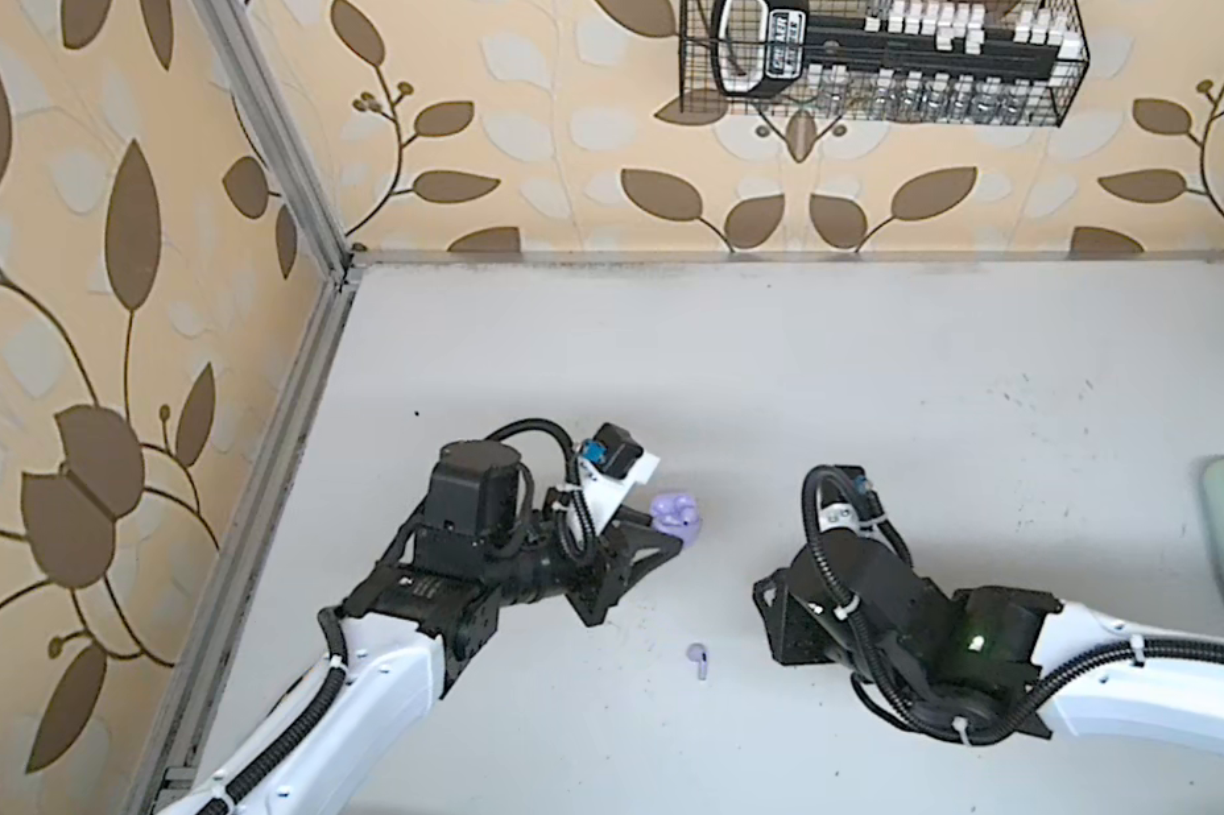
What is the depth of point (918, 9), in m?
0.82
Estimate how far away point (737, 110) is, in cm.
113.2
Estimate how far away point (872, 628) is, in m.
0.60
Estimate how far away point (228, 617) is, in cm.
95.9
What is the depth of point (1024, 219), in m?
1.22
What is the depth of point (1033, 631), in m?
0.57
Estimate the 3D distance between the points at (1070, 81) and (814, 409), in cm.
43.5
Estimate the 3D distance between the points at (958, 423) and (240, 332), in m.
0.79
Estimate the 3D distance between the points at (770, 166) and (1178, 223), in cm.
52.0
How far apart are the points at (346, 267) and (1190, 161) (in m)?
1.06
